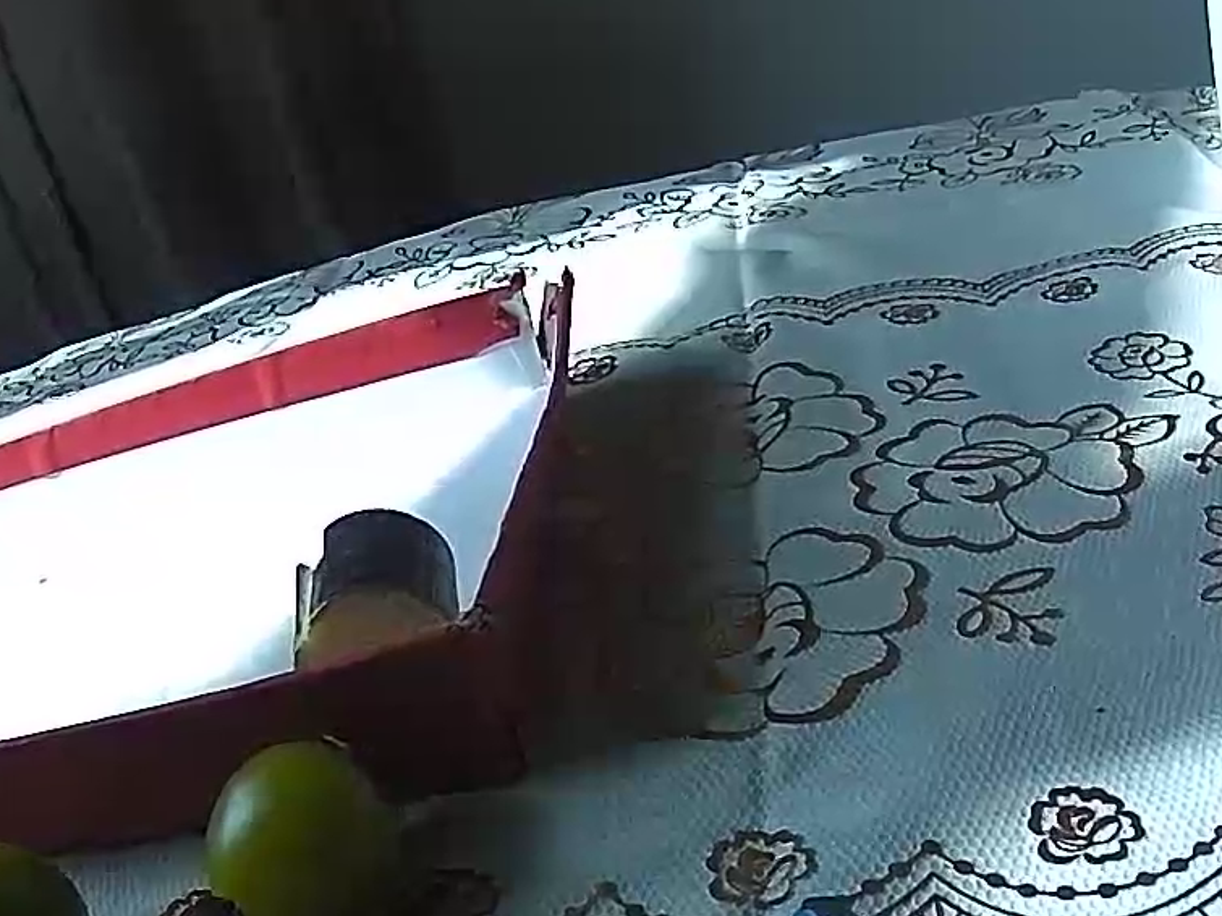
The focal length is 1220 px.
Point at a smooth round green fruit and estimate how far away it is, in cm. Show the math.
Location: (301, 835)
Opposite edges: (235, 774), (363, 907)
Apparent size = √((363 − 235)² + (907 − 774)²) = 185 px
Actual size ≈ 3.1 cm
Depth = focal length × actual size ÷ apparent size = 1220 × 3.1 ÷ 185 = 20.4 cm
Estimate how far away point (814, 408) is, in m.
0.32
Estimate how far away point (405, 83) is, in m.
1.27
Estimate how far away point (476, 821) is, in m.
0.22
